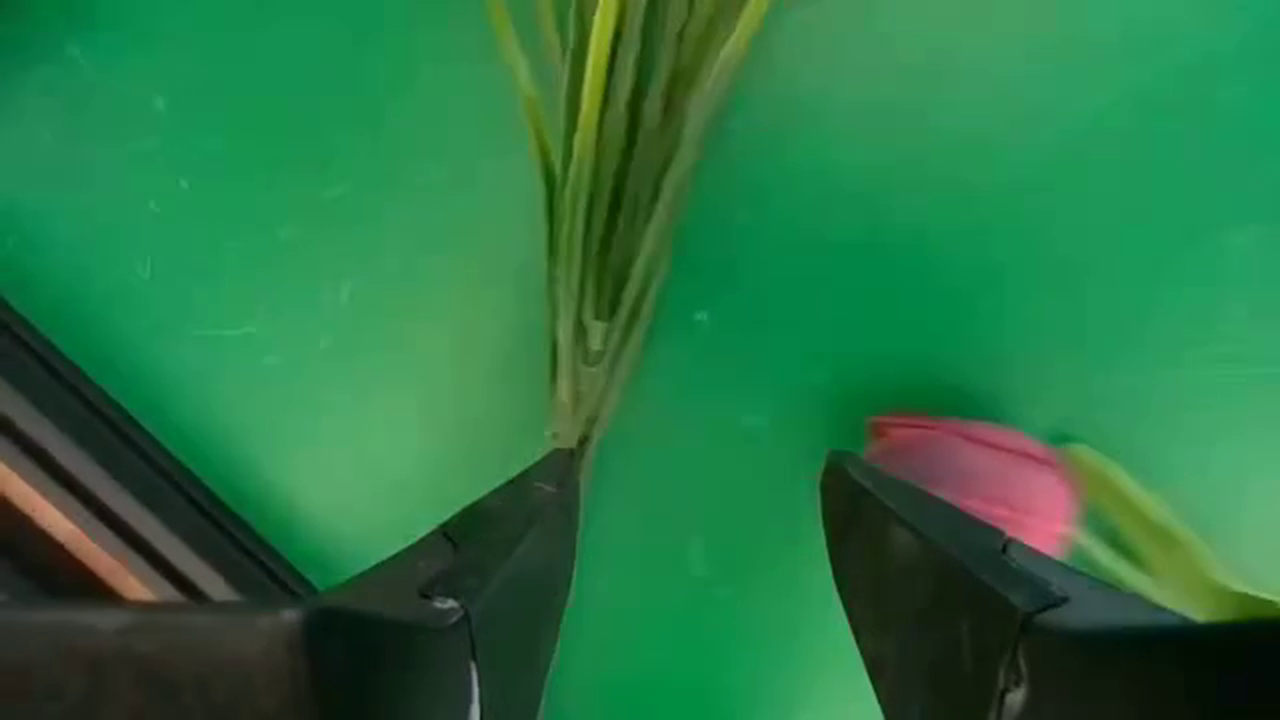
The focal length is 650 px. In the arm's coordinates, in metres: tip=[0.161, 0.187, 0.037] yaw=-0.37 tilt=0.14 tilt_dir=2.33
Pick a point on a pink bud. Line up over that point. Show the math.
Pink bud: at (975, 477)
Going straight down, the gripper lands at: (714, 399)
Error right in the image ≈ 0.053 m
Error up in the image ≈ -0.009 m
Image right, in the arm's axes = (cos(yaw), sin(yaw)) = (cos(-0.37), sin(-0.37)) = (0.932, -0.362)
Image up, in the arm's axes = (-sin(yaw), cos(yaw)) = (0.362, 0.932)
Move = error right × image right + error up × image up = 0.053 × (0.932, -0.362) + (-0.009) × (0.362, 0.932) = (0.046, -0.028) m
New position = tip + move = (0.161, 0.187) + (0.046, -0.028) = (0.207, 0.159) m
Distance to move = √(0.046² + (-0.028)²) = 0.054 m
Already lined up (within 0.02 m)? 0.054 ≥ 0.02, so no
